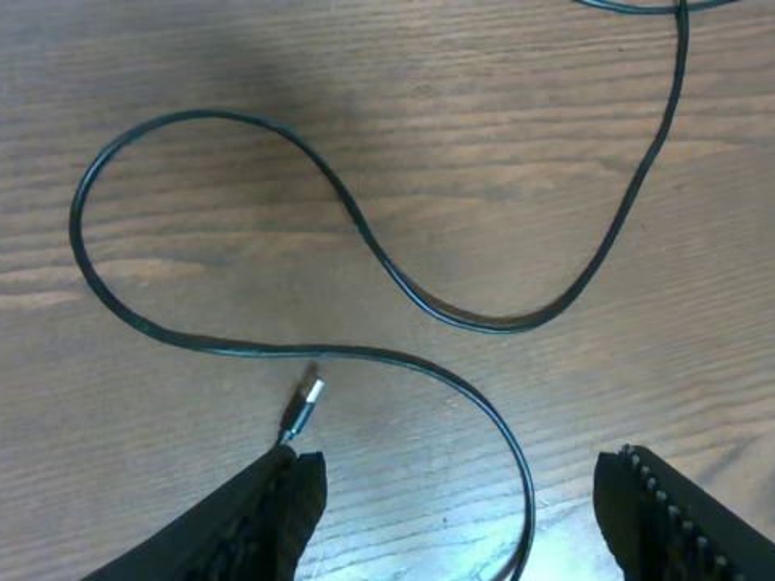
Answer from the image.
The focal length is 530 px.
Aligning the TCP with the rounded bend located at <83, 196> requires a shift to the left.
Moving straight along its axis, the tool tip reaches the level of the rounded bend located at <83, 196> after 19.6 cm.
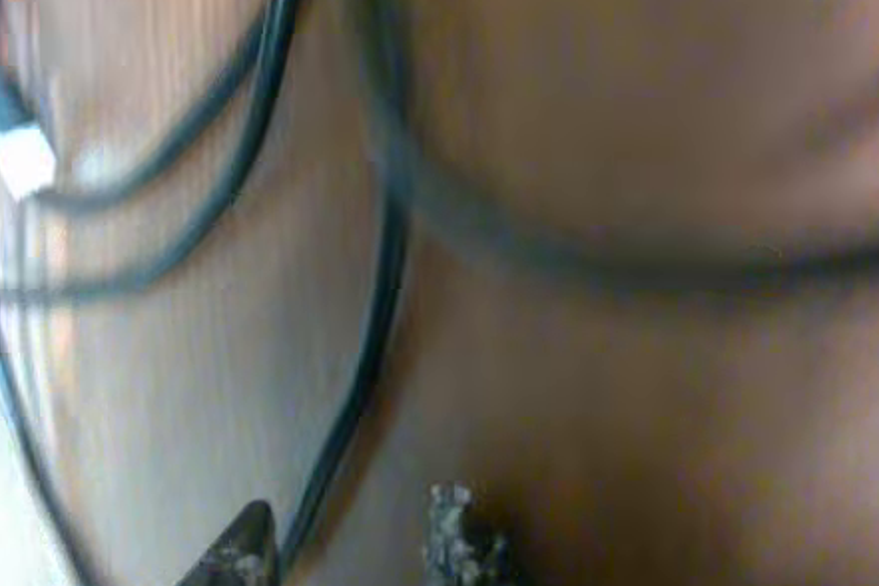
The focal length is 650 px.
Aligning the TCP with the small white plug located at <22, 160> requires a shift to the left.
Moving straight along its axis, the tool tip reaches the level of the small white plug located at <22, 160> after 12.6 cm.
